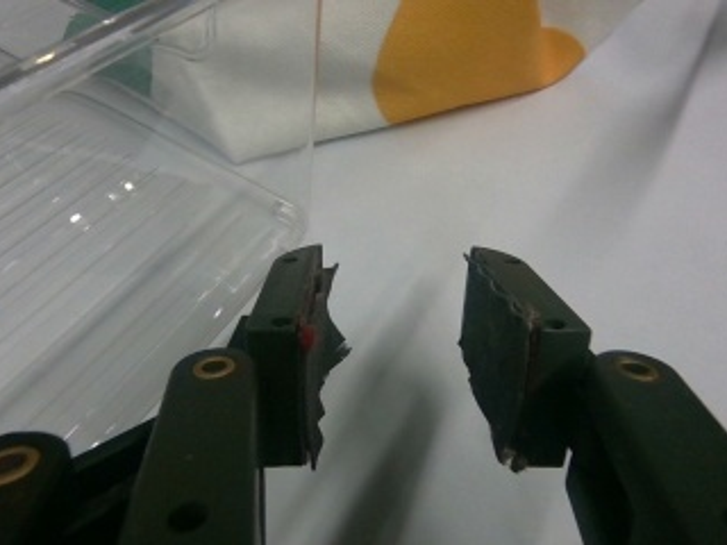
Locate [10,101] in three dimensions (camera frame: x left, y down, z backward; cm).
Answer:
(11.5, -5.6, -15.6)

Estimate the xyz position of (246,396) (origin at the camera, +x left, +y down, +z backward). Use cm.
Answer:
(1.5, 1.6, -6.3)

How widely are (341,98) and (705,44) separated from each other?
0.628 feet

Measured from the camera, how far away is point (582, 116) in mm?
188

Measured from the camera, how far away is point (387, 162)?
161 millimetres

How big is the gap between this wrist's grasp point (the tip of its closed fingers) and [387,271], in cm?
2.4

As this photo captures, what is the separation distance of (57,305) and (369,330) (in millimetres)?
77

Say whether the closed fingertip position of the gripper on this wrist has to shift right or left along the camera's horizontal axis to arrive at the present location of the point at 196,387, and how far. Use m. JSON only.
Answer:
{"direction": "left", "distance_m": 0.028}

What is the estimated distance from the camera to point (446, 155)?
16.7cm

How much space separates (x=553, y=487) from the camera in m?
0.11

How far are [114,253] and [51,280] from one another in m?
0.02

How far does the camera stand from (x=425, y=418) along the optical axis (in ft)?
0.37

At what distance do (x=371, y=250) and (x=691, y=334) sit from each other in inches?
3.57

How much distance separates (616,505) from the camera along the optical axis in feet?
0.20

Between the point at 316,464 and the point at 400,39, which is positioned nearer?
the point at 316,464

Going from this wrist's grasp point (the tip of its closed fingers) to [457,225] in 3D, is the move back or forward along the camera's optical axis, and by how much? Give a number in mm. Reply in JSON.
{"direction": "forward", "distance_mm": 35}

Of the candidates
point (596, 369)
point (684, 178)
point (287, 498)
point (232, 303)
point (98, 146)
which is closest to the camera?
point (596, 369)

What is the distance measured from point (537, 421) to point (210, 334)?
7.8 cm

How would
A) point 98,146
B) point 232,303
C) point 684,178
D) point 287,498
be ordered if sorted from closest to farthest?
1. point 287,498
2. point 232,303
3. point 98,146
4. point 684,178

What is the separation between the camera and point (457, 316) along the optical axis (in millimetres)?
131

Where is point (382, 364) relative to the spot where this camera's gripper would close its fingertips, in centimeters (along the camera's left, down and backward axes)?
(0.2, 1.5, -0.7)

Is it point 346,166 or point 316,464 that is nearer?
point 316,464

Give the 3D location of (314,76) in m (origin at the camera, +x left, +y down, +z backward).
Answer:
(0.015, -0.060, -0.150)

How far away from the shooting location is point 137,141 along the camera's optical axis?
0.502 ft

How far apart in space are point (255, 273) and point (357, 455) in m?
0.05

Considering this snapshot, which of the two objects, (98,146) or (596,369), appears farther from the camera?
(98,146)

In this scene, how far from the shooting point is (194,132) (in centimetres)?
15.7
